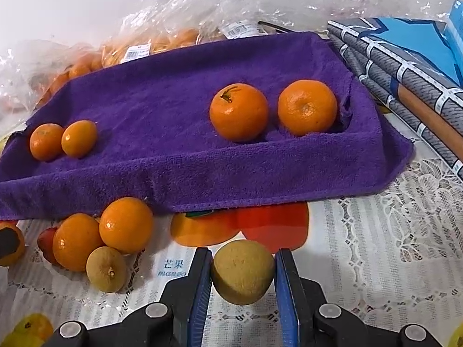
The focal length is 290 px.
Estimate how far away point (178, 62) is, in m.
0.311
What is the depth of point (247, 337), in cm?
11.8
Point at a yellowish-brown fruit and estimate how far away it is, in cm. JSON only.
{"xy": [244, 273], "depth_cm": 10.2}
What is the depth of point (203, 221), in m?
0.170
